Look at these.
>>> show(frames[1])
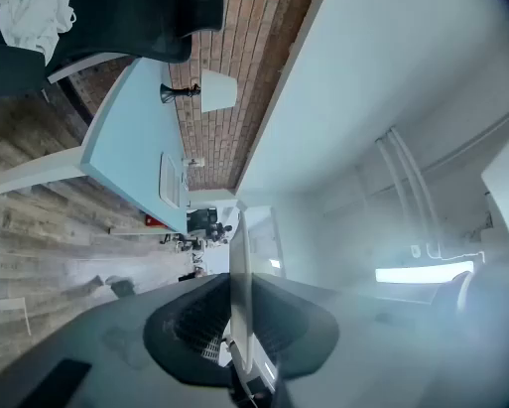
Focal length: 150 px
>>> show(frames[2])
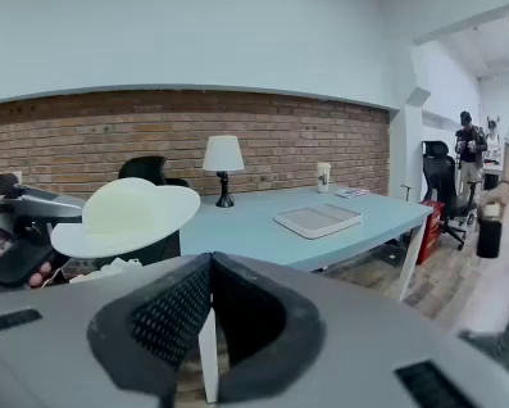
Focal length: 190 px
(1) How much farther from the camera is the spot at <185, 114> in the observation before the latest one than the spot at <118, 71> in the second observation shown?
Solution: 25.2cm
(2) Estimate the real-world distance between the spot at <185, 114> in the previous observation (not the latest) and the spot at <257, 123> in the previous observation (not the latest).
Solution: About 61.1cm
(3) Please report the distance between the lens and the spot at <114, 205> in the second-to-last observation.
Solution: About 112.9cm
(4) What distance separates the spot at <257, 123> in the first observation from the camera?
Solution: About 122.1cm
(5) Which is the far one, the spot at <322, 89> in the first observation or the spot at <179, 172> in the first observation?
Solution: The spot at <179, 172> in the first observation
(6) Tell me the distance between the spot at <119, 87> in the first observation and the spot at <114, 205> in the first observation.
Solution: About 143.4cm
